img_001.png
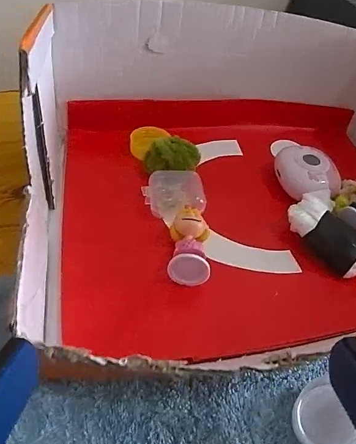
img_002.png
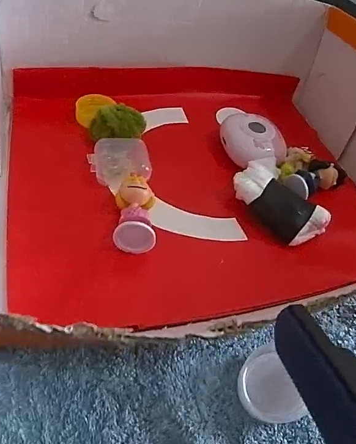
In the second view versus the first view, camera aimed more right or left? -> right
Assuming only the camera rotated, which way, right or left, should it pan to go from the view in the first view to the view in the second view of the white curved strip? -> right
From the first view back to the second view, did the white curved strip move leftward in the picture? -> yes
